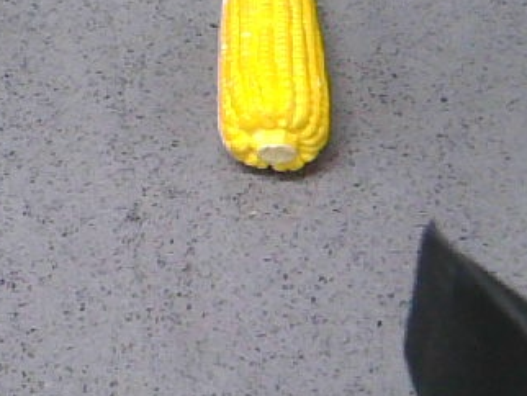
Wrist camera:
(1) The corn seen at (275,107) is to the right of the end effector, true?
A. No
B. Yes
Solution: B.
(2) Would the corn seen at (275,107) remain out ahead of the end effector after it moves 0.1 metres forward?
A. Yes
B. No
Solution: A.
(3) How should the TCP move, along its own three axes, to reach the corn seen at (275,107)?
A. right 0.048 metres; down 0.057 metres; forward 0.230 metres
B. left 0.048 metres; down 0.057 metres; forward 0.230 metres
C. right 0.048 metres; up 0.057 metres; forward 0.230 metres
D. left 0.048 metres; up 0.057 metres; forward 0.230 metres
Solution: A.
